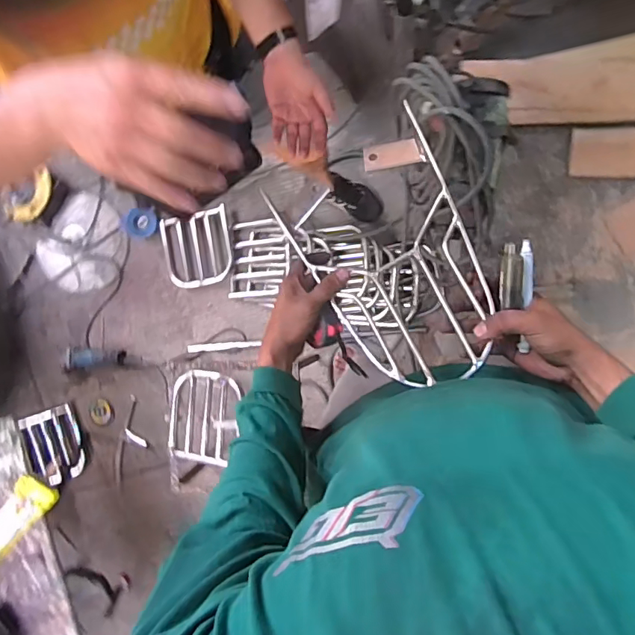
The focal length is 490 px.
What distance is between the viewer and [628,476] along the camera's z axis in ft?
0.885

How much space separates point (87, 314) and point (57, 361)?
0.240 metres

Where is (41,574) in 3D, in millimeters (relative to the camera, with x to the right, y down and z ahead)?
(-727, 676, 1288)

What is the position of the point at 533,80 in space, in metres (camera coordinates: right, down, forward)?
(0.659, -0.725, 1.494)

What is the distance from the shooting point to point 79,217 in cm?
164.3

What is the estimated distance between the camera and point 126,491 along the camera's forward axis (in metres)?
1.738

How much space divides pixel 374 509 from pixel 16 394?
1801mm

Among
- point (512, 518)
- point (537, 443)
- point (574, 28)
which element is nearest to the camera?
point (512, 518)

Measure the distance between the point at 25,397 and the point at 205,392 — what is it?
836mm

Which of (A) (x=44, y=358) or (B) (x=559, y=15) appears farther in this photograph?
(A) (x=44, y=358)

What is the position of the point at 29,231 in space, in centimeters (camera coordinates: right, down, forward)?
(-101.5, -30.4, 172.3)

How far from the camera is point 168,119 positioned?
0.360m

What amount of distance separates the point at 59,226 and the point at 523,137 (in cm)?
153.5

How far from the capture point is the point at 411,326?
1.506m

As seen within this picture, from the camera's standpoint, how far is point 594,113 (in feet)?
4.807

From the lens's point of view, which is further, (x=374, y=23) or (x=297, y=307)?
(x=374, y=23)

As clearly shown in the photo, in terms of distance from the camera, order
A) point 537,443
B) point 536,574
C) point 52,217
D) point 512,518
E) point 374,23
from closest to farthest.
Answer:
point 536,574, point 512,518, point 537,443, point 374,23, point 52,217

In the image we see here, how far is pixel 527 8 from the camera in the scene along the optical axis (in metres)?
1.479

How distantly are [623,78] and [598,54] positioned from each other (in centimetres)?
10.3

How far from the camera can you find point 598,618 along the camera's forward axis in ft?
0.654

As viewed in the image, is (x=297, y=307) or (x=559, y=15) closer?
(x=297, y=307)

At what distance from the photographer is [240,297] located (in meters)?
1.656

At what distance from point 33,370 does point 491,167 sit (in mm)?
1648
